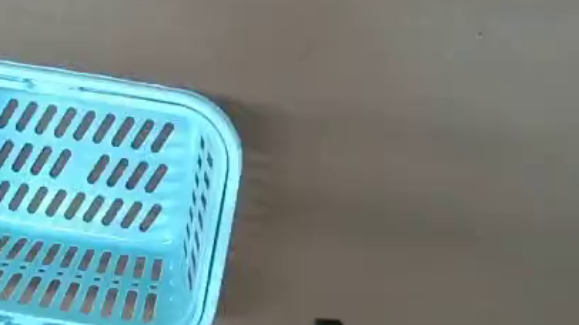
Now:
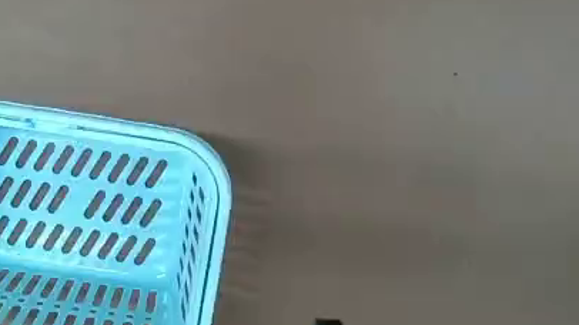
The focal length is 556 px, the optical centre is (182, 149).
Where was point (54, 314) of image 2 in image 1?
[57, 282]
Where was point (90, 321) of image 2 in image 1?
[94, 289]
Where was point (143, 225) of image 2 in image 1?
[148, 191]
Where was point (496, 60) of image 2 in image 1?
[524, 19]
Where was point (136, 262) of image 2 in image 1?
[141, 229]
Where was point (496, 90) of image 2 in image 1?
[522, 51]
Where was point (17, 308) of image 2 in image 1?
[19, 276]
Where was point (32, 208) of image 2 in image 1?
[33, 173]
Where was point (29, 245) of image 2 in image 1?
[31, 211]
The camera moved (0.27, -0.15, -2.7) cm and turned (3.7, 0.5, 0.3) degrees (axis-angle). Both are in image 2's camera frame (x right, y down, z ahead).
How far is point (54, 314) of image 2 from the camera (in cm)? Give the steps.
Same point in image 1: (57, 282)
Lens distortion: small
Without the rotation = (57, 282) rotated by (-3.7, -0.5, -0.3) degrees = (50, 322)
Shift in y = 322 - 314 = 8 px, too small to triangulate
Depth by eye: about 57.3 cm
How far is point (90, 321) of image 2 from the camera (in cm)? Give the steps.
Same point in image 1: (94, 289)
Lens distortion: small
Without the rotation = (94, 289) rotated by (-3.7, -0.5, -0.3) degrees = (88, 329)
Shift in y = 329 - 321 = 8 px, too small to triangulate
Depth by eye: about 56.9 cm
